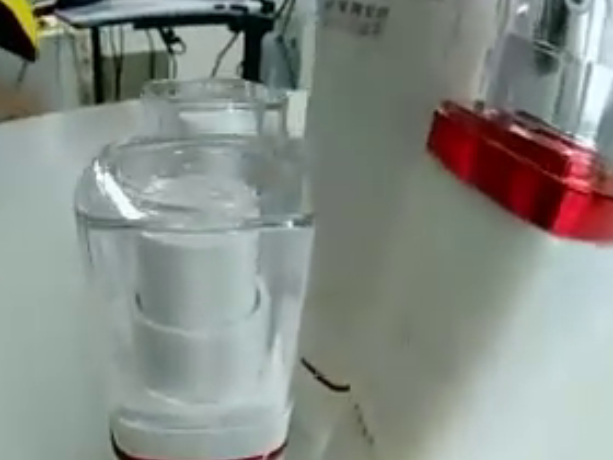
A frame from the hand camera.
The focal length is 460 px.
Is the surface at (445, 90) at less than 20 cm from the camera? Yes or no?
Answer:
yes
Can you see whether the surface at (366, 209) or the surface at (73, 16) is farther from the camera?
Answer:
surface at (73, 16)
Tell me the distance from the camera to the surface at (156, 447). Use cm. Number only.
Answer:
6.3
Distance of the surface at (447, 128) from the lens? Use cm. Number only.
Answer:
8.2
